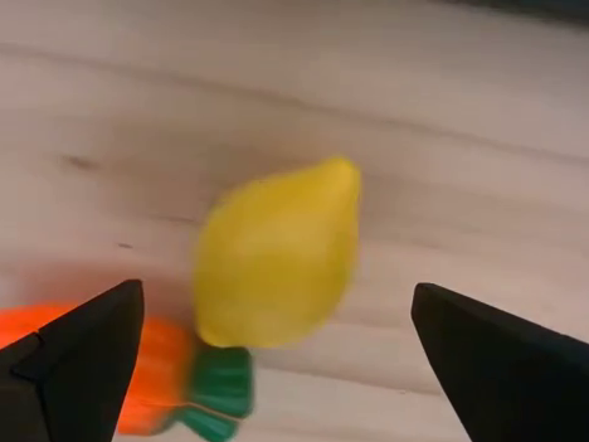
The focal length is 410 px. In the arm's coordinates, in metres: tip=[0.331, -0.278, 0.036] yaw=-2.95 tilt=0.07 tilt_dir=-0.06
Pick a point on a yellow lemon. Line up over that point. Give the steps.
Yellow lemon: at (276, 252)
Going straight down, the gripper lands at: (275, 299)
Error right in the image ≈ 0.000 m
Error up in the image ≈ 0.013 m
Image right, in the arm's axes = (cos(yaw), sin(yaw)) = (cos(-2.95), sin(-2.95)) = (-0.982, -0.190)
Image up, in the arm's axes = (-sin(yaw), cos(yaw)) = (0.190, -0.982)
Move = error right * image right + error up * image up = 0.000 * (-0.982, -0.190) + 0.013 * (0.190, -0.982) = (0.002, -0.013) m
Goal = tip + move = (0.331, -0.278) + (0.002, -0.013) = (0.333, -0.291) m
Distance to move = sqrt(0.002^2 + (-0.013)^2) = 0.013 m
Already lined up (within 0.02 m)? 0.013 < 0.02, so yes
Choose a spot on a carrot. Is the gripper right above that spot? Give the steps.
Carrot: at (164, 372)
Going straight down, the gripper lands at: (275, 299)
Error right in the image ≈ -0.033 m
Error up in the image ≈ -0.027 m
Image right, in the arm's axes = (cos(yaw), sin(yaw)) = (cos(-2.95), sin(-2.95)) = (-0.982, -0.190)
Image up, in the arm's axes = (-sin(yaw), cos(yaw)) = (0.190, -0.982)
Move = error right * image right + error up * image up = -0.033 * (-0.982, -0.190) + (-0.027) * (0.190, -0.982) = (0.027, 0.033) m
Goal = tip + move = (0.331, -0.278) + (0.027, 0.033) = (0.358, -0.245) m
Distance to move = sqrt(0.027^2 + 0.033^2) = 0.043 m
Lined up (within 0.02 m)? 0.043 >= 0.02, so no
